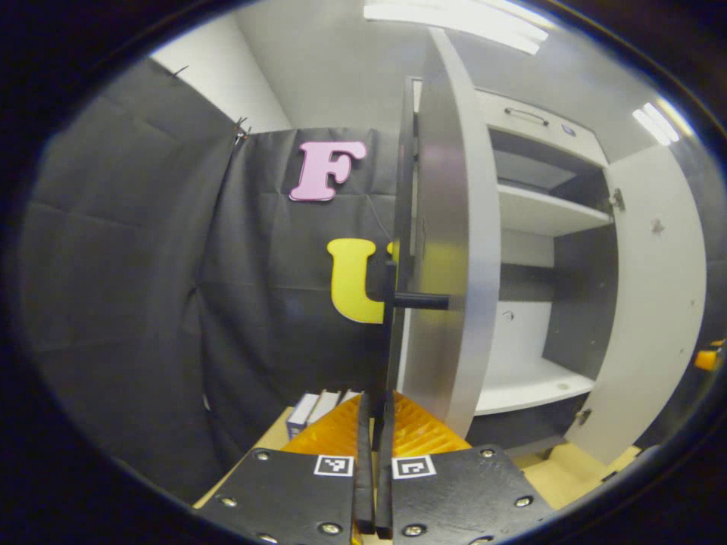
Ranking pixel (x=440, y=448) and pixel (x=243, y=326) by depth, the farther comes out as pixel (x=243, y=326).
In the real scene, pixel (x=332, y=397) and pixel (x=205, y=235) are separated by 41.2 centimetres, point to point.
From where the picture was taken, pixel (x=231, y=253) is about 44.0 centimetres away.
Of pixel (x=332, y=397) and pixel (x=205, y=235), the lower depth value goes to pixel (x=332, y=397).
